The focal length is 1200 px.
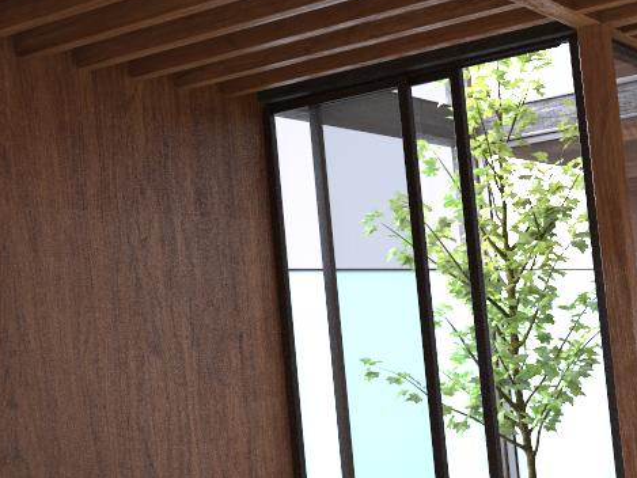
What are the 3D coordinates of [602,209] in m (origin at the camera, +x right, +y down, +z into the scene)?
(1.08, -0.11, 4.52)

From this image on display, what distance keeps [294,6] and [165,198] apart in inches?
47.0

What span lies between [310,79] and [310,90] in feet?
0.16

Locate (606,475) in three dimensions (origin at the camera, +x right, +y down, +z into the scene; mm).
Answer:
(1621, 1335, 6682)

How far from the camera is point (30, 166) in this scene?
14.2 ft

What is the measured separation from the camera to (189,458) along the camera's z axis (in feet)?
15.8

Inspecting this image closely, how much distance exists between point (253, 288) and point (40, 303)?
121 cm

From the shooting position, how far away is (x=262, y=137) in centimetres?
548

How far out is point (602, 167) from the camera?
4.52 meters

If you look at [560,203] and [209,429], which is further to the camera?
[560,203]

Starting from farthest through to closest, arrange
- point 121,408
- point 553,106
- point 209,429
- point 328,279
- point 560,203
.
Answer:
1. point 553,106
2. point 560,203
3. point 328,279
4. point 209,429
5. point 121,408

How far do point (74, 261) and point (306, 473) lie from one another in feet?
5.06

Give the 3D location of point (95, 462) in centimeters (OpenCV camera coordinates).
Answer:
(-80, 81, 441)

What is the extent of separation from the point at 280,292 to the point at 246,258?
0.83ft

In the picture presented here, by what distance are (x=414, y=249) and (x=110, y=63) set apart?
4.73 ft

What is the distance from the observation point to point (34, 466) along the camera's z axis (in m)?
4.19

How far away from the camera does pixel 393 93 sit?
5.11 m

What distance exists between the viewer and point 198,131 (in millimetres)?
5120

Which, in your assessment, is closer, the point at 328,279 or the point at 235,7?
the point at 235,7

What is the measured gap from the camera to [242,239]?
526 centimetres

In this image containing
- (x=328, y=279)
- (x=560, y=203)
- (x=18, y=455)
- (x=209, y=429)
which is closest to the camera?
(x=18, y=455)

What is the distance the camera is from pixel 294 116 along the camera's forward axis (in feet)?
17.7

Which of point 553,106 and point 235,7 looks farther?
point 553,106
